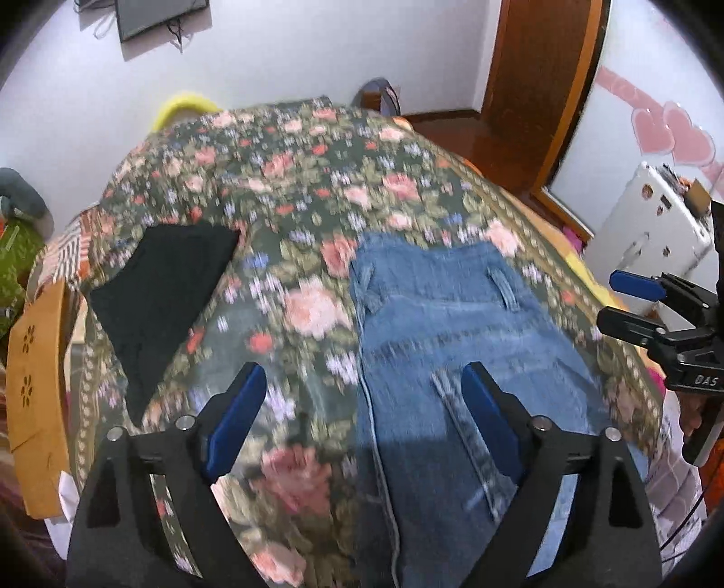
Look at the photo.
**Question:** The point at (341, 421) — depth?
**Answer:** 18.5 centimetres.

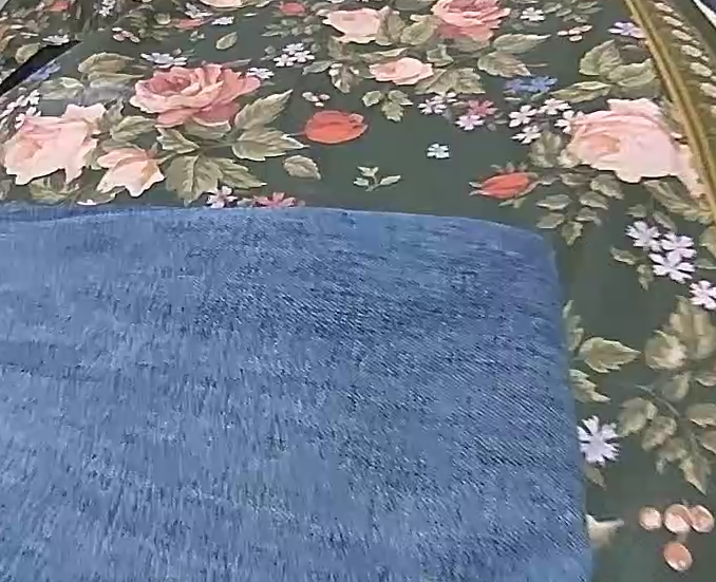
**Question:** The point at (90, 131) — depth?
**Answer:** 29.3 centimetres.

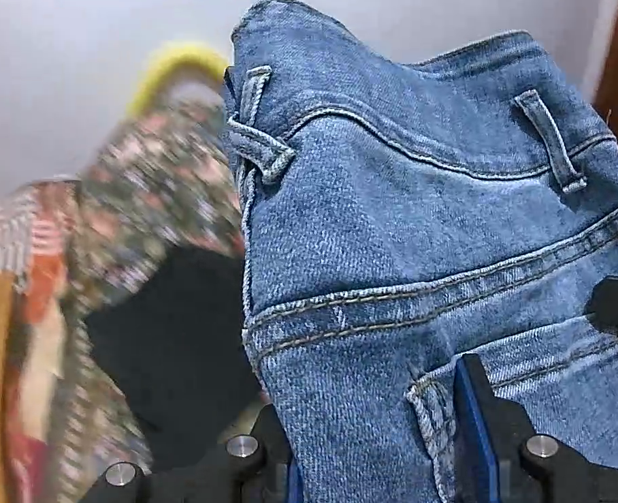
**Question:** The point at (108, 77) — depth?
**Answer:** 120.5 centimetres.

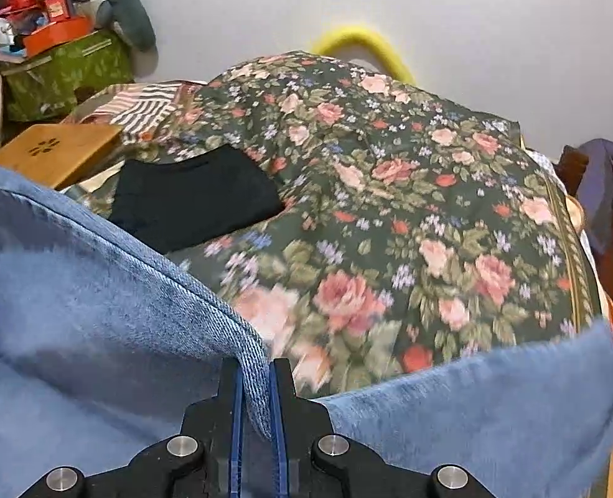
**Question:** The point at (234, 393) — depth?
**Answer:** 9.6 centimetres.

